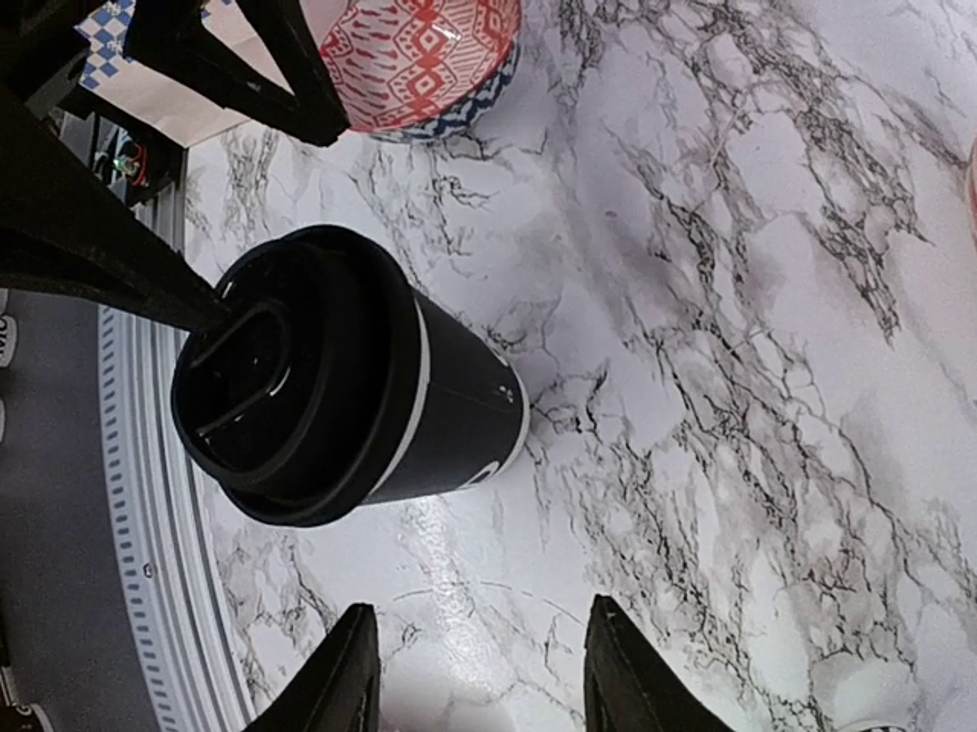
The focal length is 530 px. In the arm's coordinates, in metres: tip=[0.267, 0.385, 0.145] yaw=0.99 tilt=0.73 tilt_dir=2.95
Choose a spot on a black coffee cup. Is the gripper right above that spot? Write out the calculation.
Black coffee cup: at (341, 395)
Spot straight below the gripper: (581, 541)
Error right in the picture ≈ -0.035 m
Error up in the picture ≈ 0.049 m
Picture right, in the arm's axes = (cos(yaw), sin(yaw)) = (cos(0.99), sin(0.99)) = (0.549, 0.836)
Picture up, in the arm's axes = (-sin(yaw), cos(yaw)) = (-0.836, 0.549)
Move = error right · picture right + error up · picture up = -0.035 · (0.549, 0.836) + 0.049 · (-0.836, 0.549) = (-0.060, -0.002) m
New position = tip + move = (0.267, 0.385) + (-0.060, -0.002) = (0.207, 0.383) m
Distance to move = √((-0.060)² + (-0.002)²) = 0.060 m
Lined up (within 0.02 m)? 0.060 ≥ 0.02, so no
